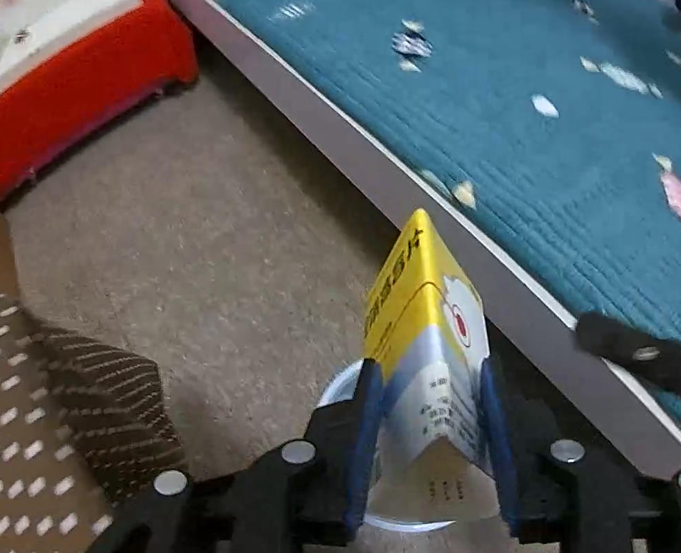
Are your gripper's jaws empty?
No
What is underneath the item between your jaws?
A round, whitish container on the floor
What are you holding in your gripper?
A yellow and white carton
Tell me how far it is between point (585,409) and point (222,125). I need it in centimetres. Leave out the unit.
114.3
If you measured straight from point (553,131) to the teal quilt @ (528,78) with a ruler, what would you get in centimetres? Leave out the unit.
13.3
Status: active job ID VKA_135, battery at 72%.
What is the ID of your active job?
My active job ID is VKA_135.
